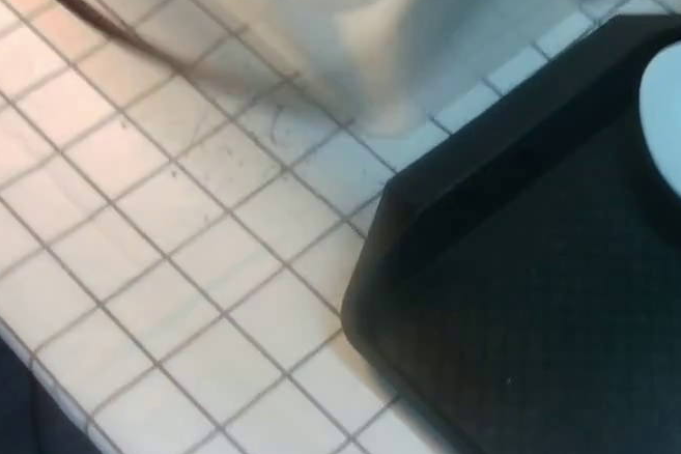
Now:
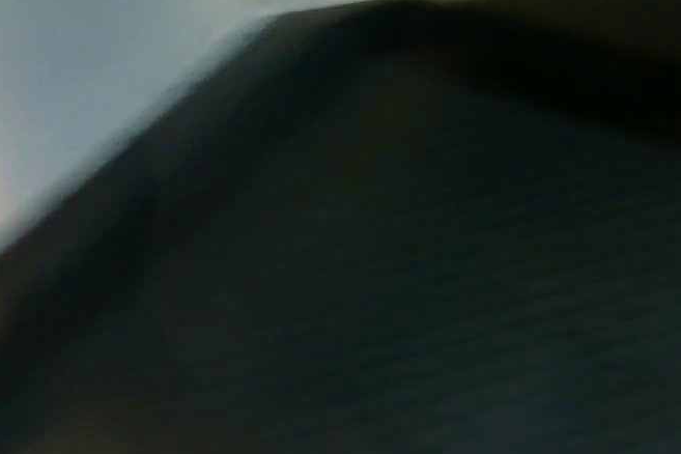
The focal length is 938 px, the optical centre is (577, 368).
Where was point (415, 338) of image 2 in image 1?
[668, 312]
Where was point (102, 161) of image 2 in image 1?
[492, 116]
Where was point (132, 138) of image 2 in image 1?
[515, 102]
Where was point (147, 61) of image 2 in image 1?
[533, 31]
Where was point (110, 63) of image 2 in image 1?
[511, 34]
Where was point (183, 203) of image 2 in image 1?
[536, 159]
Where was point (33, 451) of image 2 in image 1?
[409, 314]
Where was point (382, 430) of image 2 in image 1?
[631, 373]
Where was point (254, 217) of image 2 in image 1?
[578, 178]
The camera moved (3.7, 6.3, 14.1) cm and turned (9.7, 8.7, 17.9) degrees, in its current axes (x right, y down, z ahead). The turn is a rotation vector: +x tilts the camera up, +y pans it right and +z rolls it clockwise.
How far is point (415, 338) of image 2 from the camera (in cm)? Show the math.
Match in image 1: (668, 312)
Lens distortion: small
Corrected for the turn = (668, 312) rotated by (-9.7, -8.7, -17.9) degrees = (530, 466)
Parallax in y = 466 − 338 = 128 px
Pixels from centre = 466 − 368 = 98 px
Depth = (focal length × move down − pixels from centre × move ahead) / parallax = (938 × 6.3 − 98 × 14.1) / 128 = (5909.4 − 1381.8) / 128 = 4527.6 / 128 = 35.4 cm
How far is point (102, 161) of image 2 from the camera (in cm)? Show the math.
Match in image 1: (492, 116)
Lens distortion: small
Corrected for the turn = (492, 116) rotated by (-9.7, -8.7, -17.9) degrees = (302, 333)
Parallax in x = 302 − 102 = 200 px
Pixels from centre = 302 − 577 = -275 px
Depth = (focal length × move right − pixels from centre × move ahead) / parallax = (938 × 3.7 − (-275) × 14.1) / 200 = (3470.6 − (-3877.5)) / 200 = 7348.1 / 200 = 36.7 cm
